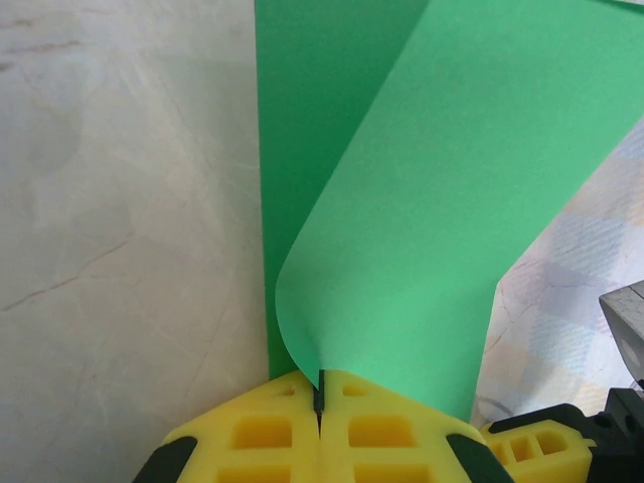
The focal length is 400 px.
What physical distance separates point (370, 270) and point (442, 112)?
40 mm

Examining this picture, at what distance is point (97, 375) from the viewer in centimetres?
6.1

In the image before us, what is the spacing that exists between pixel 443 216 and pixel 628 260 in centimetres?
26.2

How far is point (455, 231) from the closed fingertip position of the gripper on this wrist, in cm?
5.8

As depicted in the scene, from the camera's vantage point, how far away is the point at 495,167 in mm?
114

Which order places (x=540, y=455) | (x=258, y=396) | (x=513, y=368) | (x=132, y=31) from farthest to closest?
(x=513, y=368) > (x=540, y=455) > (x=258, y=396) > (x=132, y=31)

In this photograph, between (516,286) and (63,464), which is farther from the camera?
(516,286)

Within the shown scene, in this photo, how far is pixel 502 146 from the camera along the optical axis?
0.112 meters

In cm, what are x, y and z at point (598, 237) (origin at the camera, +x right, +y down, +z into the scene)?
(15.7, -0.3, 21.8)

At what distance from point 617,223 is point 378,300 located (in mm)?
216

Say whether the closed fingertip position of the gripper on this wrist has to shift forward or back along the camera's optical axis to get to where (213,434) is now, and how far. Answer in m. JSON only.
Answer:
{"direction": "back", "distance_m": 0.030}

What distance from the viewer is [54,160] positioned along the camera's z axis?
0.050m

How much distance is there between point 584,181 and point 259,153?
0.160 m

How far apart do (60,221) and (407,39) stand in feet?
0.228

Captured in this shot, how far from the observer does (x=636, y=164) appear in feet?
0.744

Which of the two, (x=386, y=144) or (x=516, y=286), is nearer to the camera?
(x=386, y=144)

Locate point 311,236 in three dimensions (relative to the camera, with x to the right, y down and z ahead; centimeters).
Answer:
(-0.1, -0.1, 8.1)

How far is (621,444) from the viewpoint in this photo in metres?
0.151

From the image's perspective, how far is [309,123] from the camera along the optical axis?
0.237 feet

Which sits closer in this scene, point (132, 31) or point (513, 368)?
point (132, 31)

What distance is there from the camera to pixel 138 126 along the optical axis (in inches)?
2.17

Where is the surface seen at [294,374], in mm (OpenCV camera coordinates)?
(-5, 29, 86)

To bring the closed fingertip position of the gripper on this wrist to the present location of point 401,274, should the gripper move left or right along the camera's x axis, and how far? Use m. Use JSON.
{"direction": "right", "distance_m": 0.022}

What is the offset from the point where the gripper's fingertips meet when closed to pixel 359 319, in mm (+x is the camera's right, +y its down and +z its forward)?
(10, -16, 5)

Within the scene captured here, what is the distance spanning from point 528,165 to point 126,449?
13.3 centimetres

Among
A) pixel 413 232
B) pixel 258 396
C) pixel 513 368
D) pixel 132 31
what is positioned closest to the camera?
pixel 132 31

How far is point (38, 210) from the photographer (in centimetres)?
5.0
